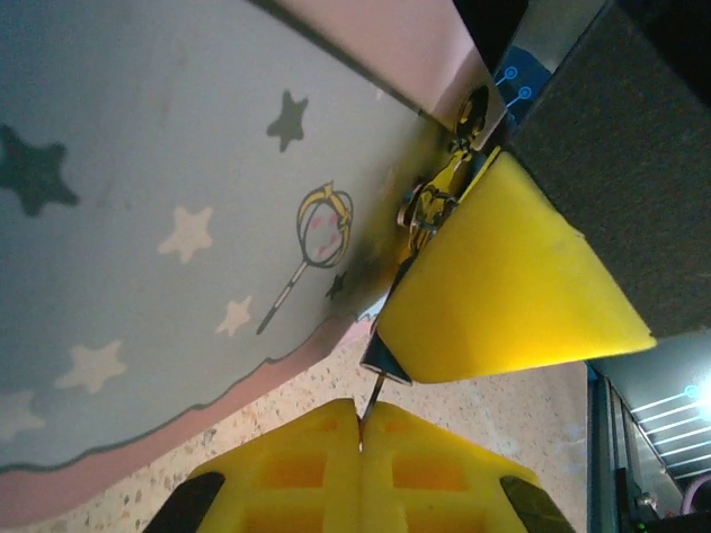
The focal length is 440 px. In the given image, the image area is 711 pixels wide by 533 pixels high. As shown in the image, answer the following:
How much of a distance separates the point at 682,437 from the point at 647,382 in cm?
8.8

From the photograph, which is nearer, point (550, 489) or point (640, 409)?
point (550, 489)

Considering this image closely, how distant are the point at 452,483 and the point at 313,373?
0.141m

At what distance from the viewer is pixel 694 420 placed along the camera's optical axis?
1.995ft

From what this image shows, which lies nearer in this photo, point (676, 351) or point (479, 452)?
point (479, 452)

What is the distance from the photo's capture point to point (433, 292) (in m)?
0.078

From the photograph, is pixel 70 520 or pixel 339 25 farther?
pixel 70 520

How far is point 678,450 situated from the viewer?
624mm

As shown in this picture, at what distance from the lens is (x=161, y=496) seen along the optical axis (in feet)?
0.422

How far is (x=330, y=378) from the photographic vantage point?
21.0 centimetres

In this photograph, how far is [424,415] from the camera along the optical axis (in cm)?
25.2

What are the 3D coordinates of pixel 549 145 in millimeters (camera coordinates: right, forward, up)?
(29, 64, 18)

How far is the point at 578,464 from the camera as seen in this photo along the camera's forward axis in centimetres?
39.2

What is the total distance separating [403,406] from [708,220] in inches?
7.99

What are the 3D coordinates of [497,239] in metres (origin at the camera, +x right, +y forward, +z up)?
(0.022, 0.069, 0.004)

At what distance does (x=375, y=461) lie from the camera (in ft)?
0.221

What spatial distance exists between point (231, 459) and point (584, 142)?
7.1cm

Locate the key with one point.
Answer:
(375, 393)
